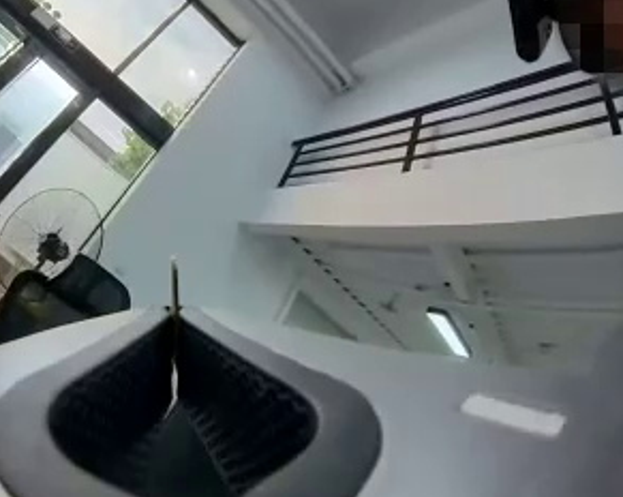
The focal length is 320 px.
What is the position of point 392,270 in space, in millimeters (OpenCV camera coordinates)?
(807, 232, 3532)

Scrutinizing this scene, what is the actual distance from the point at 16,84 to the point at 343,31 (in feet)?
14.178

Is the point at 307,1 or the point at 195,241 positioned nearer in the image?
the point at 195,241

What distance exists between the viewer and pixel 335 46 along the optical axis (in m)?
4.085

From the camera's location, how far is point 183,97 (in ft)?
10.442

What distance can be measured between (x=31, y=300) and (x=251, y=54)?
12.572 ft

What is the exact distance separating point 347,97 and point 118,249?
3.324 meters

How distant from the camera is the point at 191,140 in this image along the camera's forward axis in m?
3.064

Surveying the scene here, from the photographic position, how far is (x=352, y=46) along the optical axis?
4.107 metres

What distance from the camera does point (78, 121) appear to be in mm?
2392

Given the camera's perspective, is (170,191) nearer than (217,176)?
Yes

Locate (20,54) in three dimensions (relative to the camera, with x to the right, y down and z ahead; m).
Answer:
(-2.668, -1.771, 1.823)

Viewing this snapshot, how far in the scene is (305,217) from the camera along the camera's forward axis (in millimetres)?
2981

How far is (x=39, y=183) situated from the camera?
7.224 ft

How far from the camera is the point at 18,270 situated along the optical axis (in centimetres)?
189.3

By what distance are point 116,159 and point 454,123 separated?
3.163 meters

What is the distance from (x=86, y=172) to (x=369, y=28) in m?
4.092

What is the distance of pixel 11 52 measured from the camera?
174.6 centimetres

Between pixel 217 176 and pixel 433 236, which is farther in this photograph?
pixel 217 176

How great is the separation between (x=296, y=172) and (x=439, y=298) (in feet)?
6.525

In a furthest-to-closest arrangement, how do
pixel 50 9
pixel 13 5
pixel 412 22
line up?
pixel 412 22
pixel 50 9
pixel 13 5

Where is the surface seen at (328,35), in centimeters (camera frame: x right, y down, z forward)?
(44.3, -284.1, 402.6)

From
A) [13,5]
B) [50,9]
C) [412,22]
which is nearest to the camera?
[13,5]
